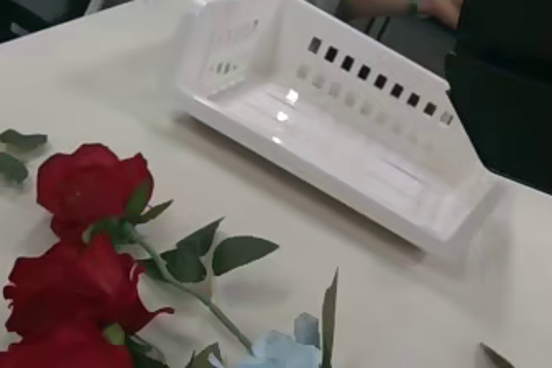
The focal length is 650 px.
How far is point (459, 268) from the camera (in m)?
0.703
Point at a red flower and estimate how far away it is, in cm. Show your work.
Position in the image: (76, 191)
Opposite edges: (45, 208), (142, 156)
Size in pixels = √((142 - 45)² + (208 - 156)²) = 110 px
Real size ≈ 7.9 cm
Distance from the camera = focal length · real size / size in pixels = 650 · 7.9 / 110 = 46.7 cm
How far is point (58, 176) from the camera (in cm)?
45.0
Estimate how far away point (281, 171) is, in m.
0.697
